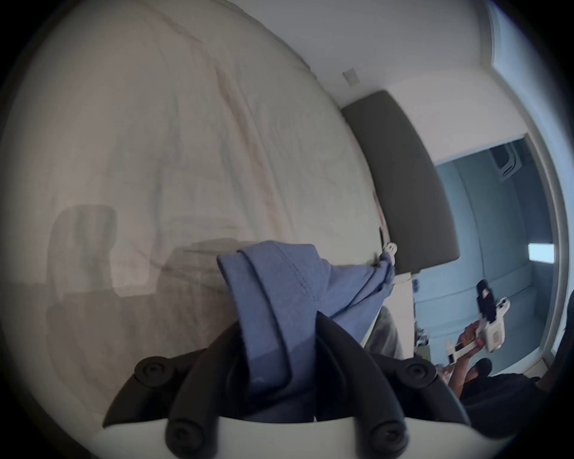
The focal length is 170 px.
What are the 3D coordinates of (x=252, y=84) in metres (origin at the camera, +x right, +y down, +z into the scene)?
(-0.050, -0.210, 0.182)

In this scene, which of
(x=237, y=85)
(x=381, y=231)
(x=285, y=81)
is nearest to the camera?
(x=237, y=85)

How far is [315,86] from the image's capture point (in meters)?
0.638

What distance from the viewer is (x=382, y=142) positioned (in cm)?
104.9

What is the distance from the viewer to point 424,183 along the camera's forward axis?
0.875m

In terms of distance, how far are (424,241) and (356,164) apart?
28.12 inches

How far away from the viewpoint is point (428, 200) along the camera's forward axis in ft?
2.819

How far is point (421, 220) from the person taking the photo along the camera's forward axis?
2.918 ft

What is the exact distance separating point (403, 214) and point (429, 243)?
0.271 meters

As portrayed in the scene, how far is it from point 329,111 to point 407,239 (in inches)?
35.76

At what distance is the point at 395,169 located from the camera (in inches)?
39.39

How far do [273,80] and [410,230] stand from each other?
112.9 centimetres

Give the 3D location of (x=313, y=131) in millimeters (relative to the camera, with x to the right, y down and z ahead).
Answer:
(55, -208, 319)

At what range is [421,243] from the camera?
0.886 metres

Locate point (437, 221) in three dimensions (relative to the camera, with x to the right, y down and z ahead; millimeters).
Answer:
(973, -57, 822)

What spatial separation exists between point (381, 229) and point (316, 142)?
68.4cm

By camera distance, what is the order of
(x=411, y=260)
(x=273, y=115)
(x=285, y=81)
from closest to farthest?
(x=273, y=115)
(x=285, y=81)
(x=411, y=260)

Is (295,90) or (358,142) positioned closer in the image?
(295,90)

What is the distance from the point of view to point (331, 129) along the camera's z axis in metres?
0.478

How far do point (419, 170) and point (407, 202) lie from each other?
0.837ft

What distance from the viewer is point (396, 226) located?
99.9cm

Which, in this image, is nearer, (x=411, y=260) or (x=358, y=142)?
(x=411, y=260)

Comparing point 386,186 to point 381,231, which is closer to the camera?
point 381,231
